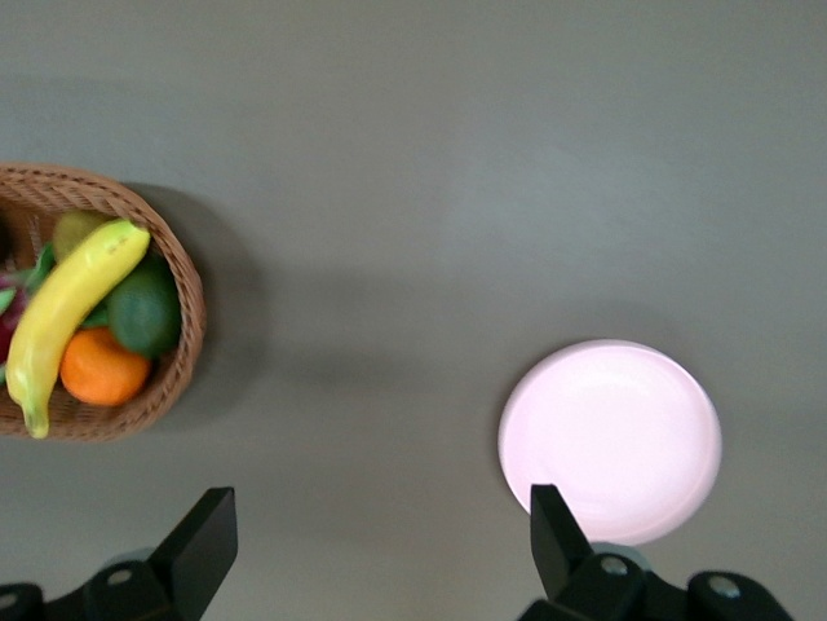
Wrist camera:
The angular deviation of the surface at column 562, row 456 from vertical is 88°.
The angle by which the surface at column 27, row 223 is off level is 13°.
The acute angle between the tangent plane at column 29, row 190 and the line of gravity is 31°.
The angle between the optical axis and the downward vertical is 9°.
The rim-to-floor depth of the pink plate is 0.5in.
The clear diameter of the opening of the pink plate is 7.3in.
